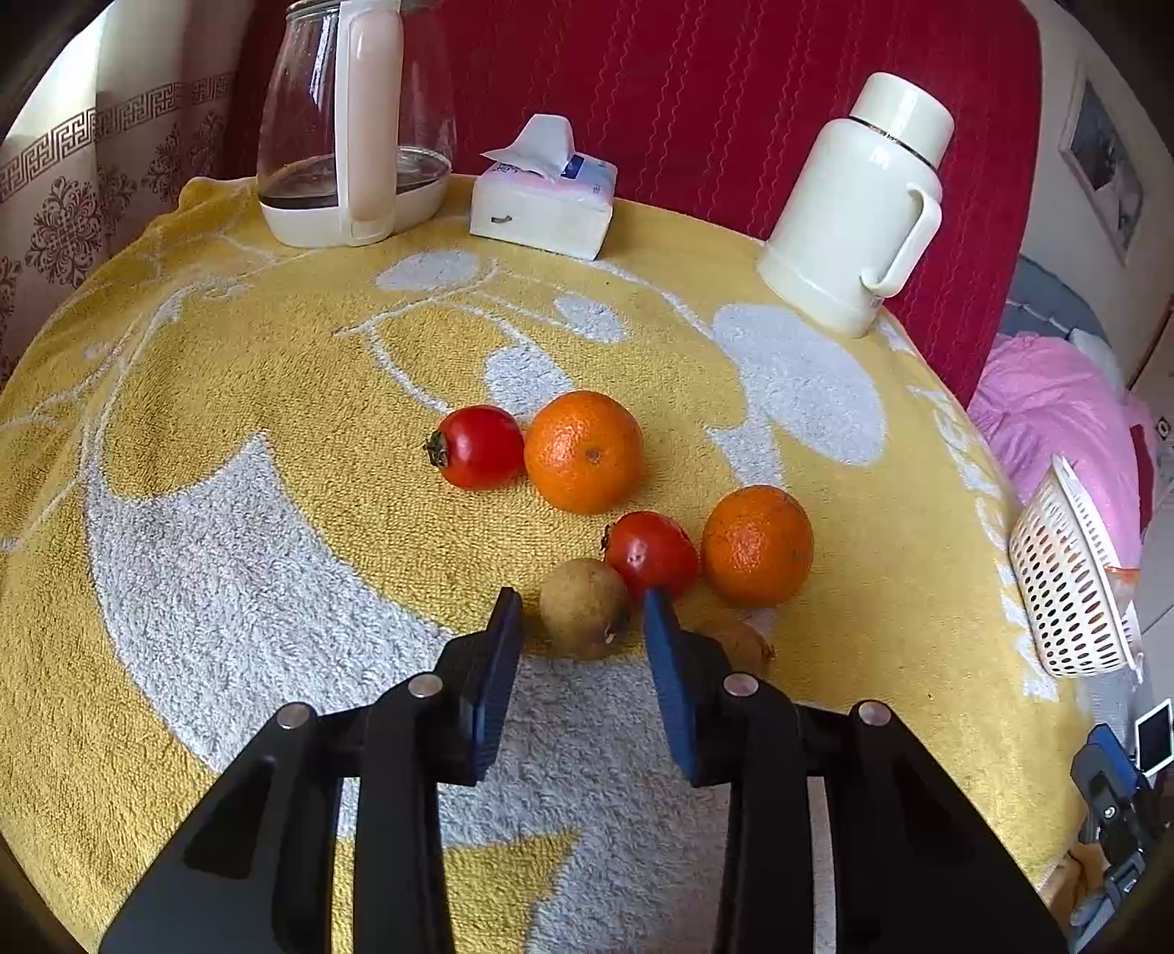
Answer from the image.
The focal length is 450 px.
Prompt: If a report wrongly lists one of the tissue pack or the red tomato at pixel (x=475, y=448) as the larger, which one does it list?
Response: the red tomato

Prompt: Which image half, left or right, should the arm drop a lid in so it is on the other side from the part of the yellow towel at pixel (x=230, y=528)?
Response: right

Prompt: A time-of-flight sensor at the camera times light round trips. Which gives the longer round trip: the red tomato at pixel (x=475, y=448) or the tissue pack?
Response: the tissue pack

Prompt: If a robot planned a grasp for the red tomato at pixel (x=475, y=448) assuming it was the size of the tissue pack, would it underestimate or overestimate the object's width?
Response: overestimate

